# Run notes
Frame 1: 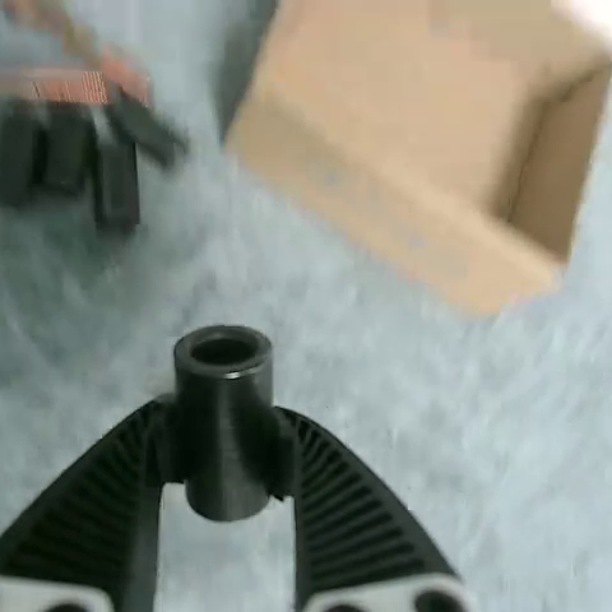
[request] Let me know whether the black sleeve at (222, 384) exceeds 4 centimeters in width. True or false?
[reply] false
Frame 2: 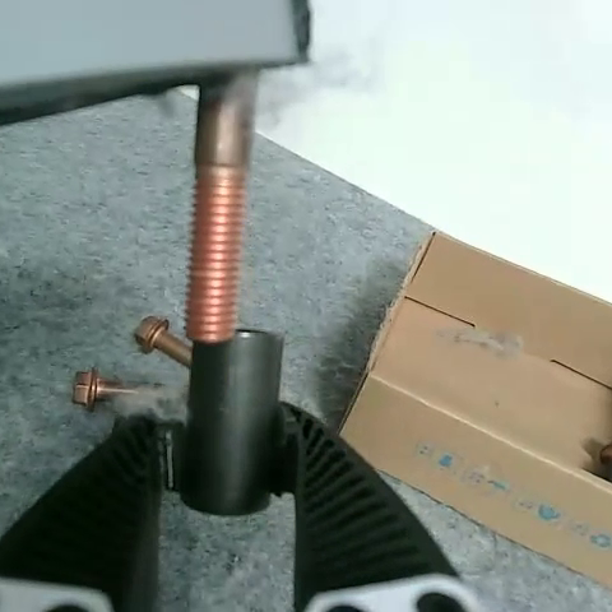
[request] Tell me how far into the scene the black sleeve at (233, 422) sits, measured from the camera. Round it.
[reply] 11 centimeters
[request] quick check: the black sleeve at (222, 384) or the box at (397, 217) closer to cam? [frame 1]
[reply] the black sleeve
